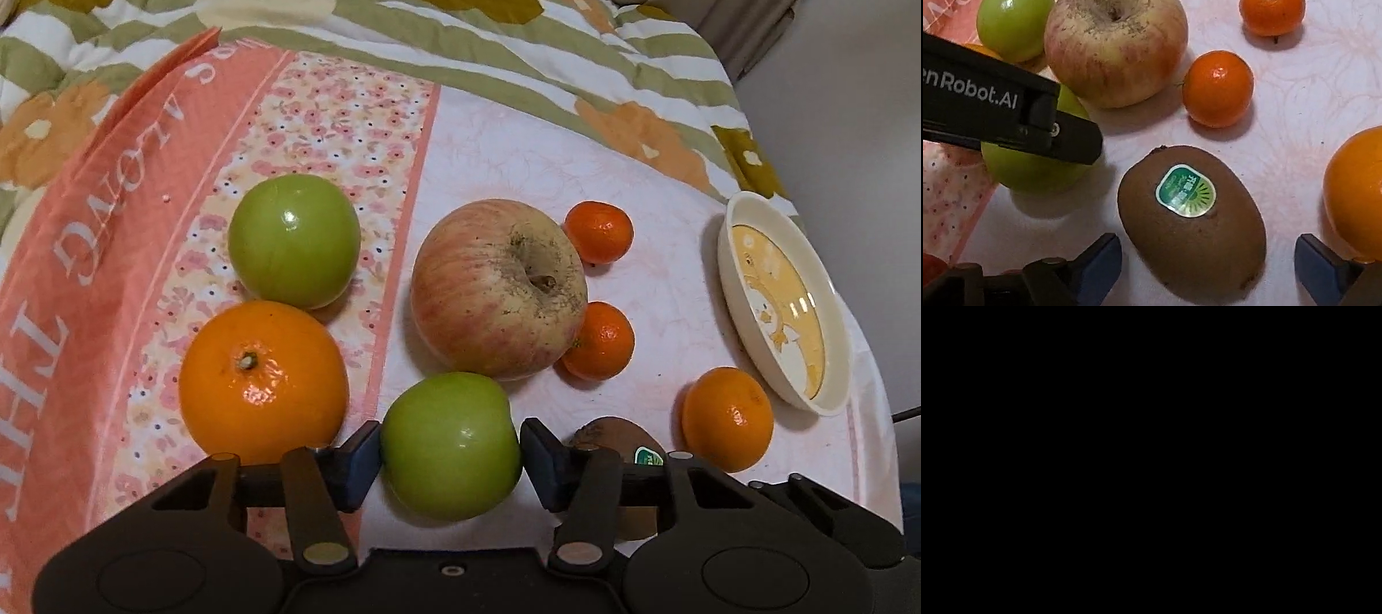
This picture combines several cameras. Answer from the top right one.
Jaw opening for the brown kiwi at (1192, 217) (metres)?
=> 0.047 metres.
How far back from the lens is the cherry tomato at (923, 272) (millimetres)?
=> 145 millimetres.
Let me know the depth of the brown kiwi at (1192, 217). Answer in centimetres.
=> 13.8 centimetres.
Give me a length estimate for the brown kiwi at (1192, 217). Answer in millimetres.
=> 67 millimetres.
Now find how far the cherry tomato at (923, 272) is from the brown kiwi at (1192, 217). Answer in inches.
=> 5.3 inches.
